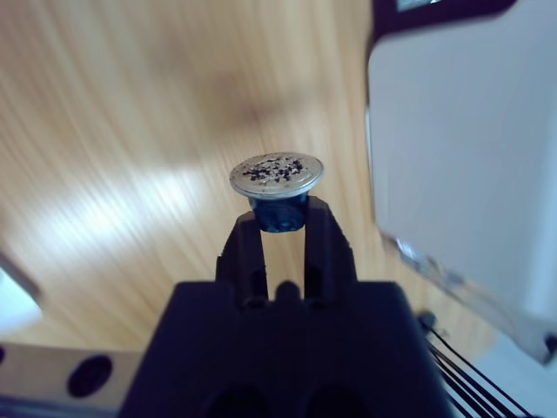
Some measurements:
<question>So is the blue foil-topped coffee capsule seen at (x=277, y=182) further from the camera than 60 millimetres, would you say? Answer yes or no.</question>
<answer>yes</answer>
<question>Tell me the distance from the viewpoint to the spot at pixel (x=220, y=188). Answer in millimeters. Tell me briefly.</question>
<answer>190 millimetres.</answer>
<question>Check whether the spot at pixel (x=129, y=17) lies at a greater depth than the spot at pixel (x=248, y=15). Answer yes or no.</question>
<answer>no</answer>
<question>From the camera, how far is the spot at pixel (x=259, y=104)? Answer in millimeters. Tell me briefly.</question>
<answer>179 millimetres from the camera.</answer>
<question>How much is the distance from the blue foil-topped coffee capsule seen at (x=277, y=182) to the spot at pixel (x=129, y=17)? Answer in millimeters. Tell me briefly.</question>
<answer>Somewhere around 127 millimetres.</answer>
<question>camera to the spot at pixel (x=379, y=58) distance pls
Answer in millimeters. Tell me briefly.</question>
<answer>The camera is 185 millimetres from the spot at pixel (x=379, y=58).</answer>
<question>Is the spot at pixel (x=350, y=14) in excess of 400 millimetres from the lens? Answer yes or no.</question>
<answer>no</answer>
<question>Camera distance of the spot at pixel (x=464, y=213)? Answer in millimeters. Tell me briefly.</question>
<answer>I'd say 177 millimetres.</answer>
